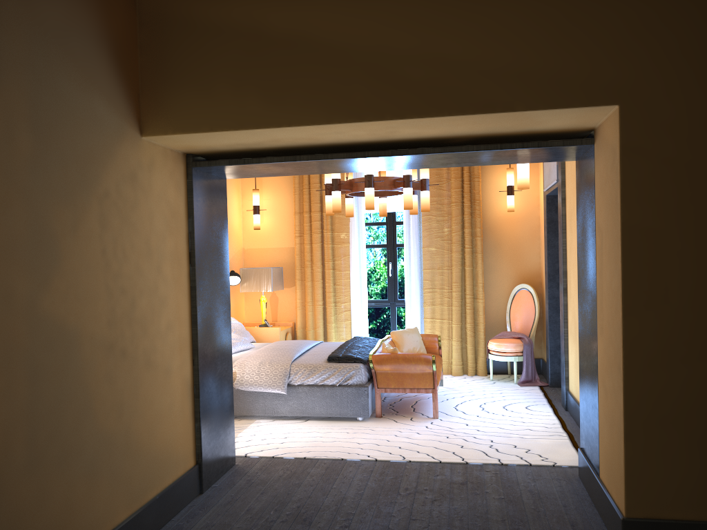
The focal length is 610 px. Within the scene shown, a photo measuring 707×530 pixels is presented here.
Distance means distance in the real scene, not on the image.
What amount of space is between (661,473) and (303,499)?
6.72 ft

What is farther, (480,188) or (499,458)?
(480,188)

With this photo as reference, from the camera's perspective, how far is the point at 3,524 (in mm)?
2307

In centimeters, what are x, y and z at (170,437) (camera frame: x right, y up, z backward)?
(-109, -95, -363)

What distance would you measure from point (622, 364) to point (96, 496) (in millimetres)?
2600

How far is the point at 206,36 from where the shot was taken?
3.29 metres

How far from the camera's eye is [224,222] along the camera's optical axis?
14.5ft

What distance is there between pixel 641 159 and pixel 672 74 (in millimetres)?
413

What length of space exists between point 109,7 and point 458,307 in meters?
5.47

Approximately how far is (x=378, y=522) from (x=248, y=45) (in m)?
2.72

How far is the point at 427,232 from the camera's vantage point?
25.4 feet

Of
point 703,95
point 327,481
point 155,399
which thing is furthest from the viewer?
point 327,481

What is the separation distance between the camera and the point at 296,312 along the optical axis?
8.01m

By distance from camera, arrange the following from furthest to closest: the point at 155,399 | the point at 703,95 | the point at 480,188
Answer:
the point at 480,188
the point at 155,399
the point at 703,95

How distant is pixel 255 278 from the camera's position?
7.59m

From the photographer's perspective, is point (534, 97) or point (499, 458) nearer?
point (534, 97)

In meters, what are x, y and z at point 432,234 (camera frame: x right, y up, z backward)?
(1.00, 0.55, -7.72)

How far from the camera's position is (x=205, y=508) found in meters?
3.74

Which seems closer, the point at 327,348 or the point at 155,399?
the point at 155,399

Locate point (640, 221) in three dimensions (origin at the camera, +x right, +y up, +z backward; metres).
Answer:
(1.38, 0.27, -2.94)

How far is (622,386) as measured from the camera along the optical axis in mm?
2987

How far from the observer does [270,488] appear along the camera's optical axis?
404cm

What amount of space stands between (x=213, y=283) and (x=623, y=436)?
269 centimetres
